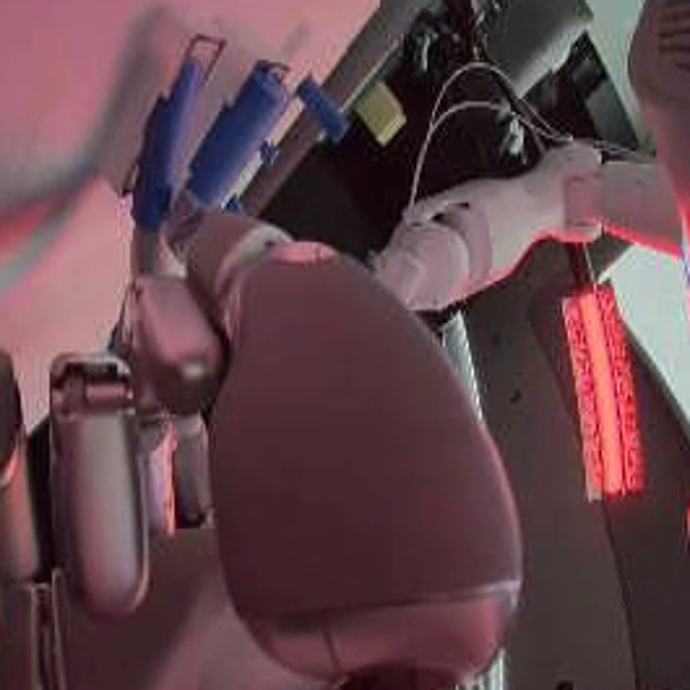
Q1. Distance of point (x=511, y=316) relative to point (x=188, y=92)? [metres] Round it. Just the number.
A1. 3.15

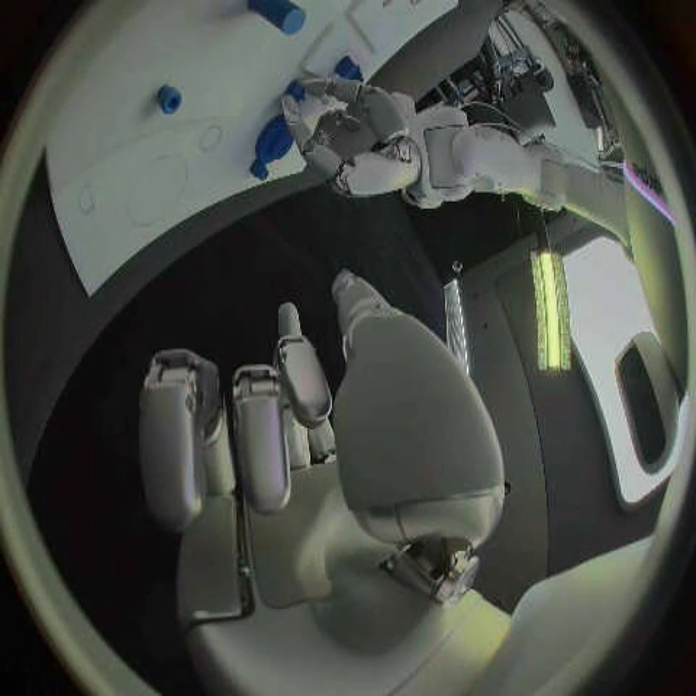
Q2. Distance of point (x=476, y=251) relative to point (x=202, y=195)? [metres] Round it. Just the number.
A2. 3.49

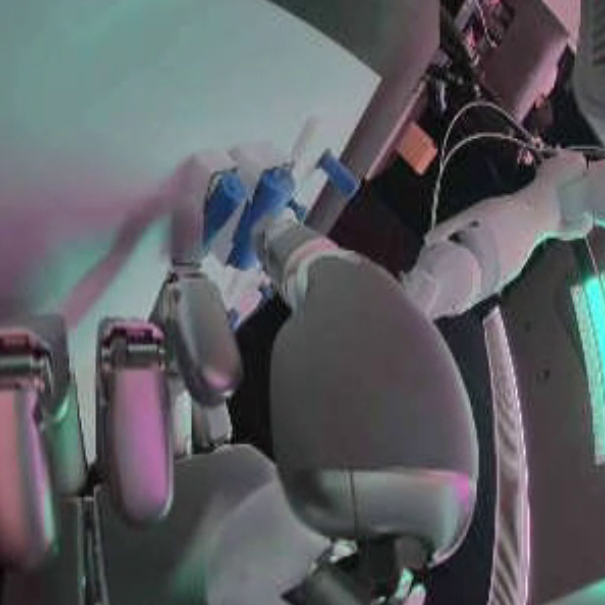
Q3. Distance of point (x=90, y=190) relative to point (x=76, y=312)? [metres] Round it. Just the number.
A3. 0.06

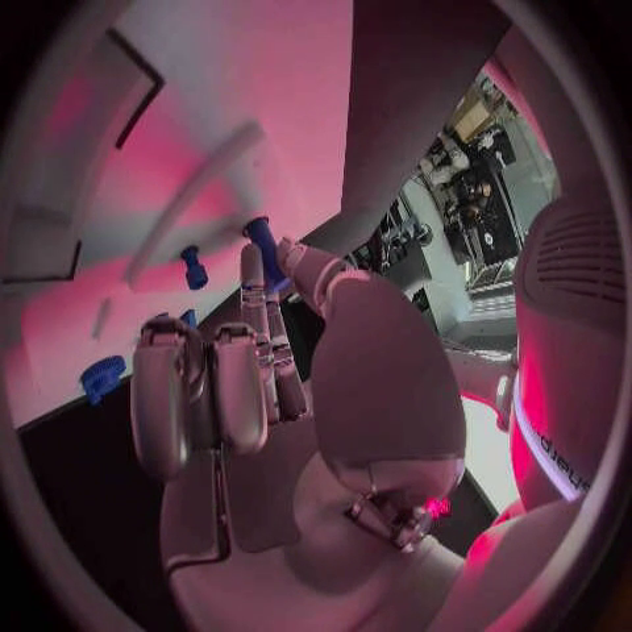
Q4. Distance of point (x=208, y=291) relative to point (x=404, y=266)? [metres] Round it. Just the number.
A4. 1.53

